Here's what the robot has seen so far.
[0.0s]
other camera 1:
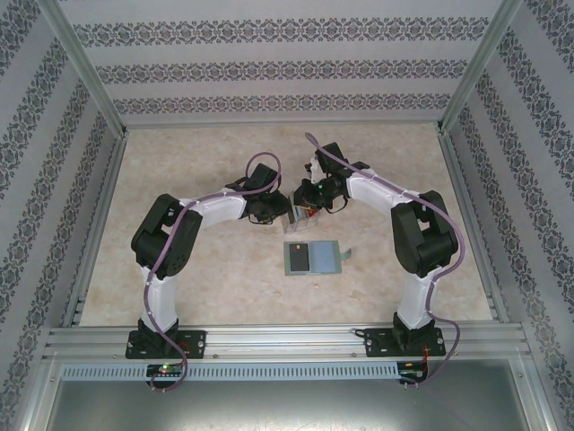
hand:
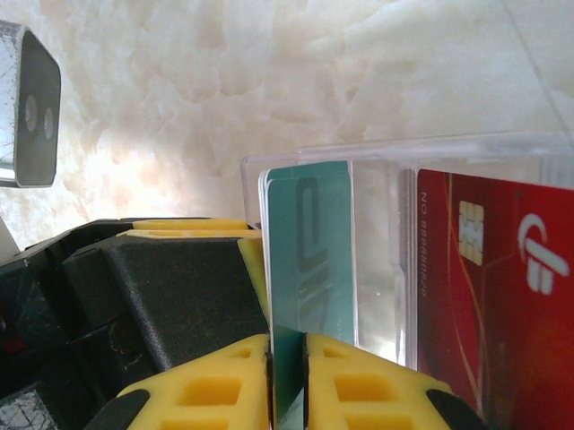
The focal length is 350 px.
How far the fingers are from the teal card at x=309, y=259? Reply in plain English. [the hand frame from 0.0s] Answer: The gap is 2.5 cm.
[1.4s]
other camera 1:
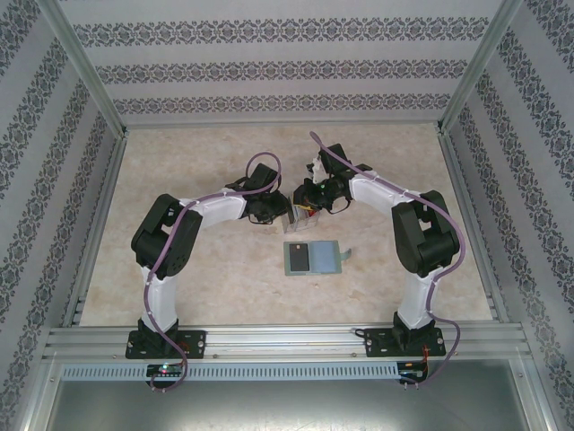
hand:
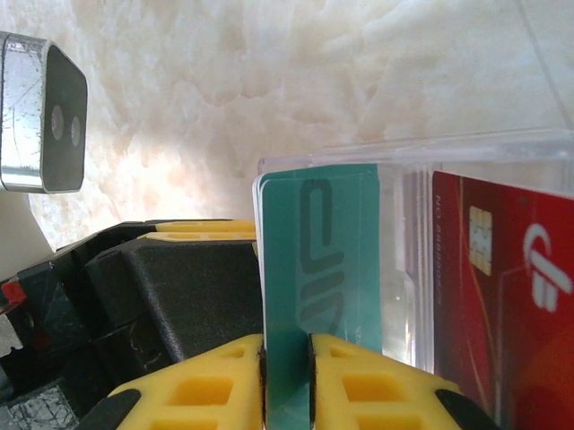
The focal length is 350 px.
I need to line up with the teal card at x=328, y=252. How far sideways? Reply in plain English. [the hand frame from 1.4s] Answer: Something like 1.0 cm right.
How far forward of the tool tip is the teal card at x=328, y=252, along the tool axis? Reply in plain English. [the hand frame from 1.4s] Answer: Around 1.4 cm forward.
